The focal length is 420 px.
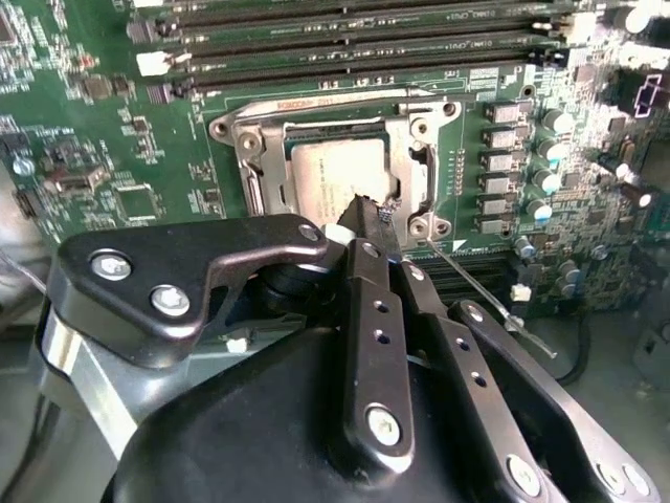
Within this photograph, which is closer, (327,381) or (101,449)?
(327,381)

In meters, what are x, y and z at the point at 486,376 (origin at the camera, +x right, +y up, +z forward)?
(0.031, -0.026, 0.085)

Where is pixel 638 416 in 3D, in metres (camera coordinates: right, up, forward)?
(0.133, -0.073, 0.179)

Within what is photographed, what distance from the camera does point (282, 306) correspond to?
108mm

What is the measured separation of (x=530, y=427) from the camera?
0.095 m

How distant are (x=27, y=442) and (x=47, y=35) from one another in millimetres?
169

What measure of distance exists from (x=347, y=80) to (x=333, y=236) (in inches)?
2.71

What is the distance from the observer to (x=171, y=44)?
0.144 metres

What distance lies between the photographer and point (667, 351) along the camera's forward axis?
7.05 inches

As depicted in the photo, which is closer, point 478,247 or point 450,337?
point 450,337

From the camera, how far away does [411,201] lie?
0.179 metres

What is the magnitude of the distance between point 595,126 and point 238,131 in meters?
0.150

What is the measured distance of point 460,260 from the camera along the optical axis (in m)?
0.208

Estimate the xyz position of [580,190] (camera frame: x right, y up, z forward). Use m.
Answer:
(0.114, 0.027, 0.190)

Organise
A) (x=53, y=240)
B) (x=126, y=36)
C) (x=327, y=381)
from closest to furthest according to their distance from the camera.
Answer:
(x=327, y=381) → (x=126, y=36) → (x=53, y=240)

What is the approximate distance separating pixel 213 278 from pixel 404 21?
0.121m

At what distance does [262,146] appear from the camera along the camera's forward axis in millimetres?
170

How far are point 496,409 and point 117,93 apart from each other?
0.553ft

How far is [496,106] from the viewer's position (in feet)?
0.533

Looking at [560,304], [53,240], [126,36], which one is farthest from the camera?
[560,304]

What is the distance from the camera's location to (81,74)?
158 mm

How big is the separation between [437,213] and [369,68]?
72mm
